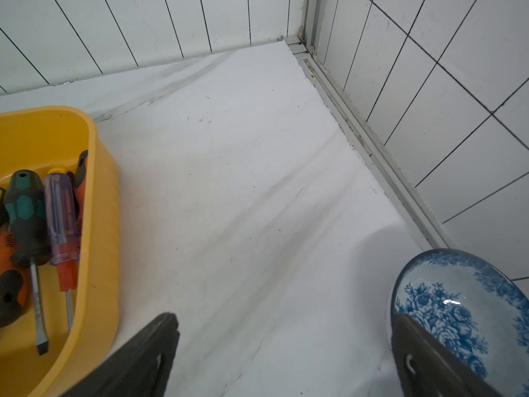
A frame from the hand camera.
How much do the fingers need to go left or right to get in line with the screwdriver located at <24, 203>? 248 millimeters left
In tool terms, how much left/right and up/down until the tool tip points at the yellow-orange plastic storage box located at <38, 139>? 265 millimeters left, 35 millimeters up
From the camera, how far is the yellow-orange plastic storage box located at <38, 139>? 236 millimeters
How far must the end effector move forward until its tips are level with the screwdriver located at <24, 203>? 121 millimeters
